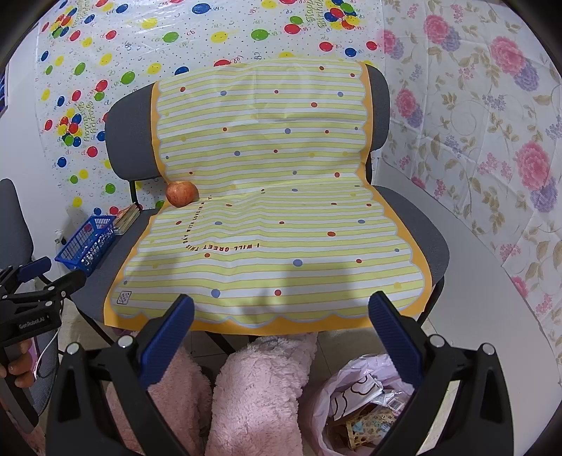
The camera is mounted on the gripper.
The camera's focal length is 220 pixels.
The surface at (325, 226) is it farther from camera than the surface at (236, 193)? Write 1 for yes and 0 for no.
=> 0
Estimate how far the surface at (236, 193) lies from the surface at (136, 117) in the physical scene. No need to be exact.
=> 38cm
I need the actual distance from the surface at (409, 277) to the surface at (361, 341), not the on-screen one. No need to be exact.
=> 49cm
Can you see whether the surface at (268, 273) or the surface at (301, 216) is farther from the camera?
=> The surface at (301, 216)
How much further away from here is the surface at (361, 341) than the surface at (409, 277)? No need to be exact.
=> 37cm
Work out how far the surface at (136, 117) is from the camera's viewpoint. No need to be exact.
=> 43cm
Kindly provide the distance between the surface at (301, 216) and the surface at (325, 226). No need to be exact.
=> 6cm
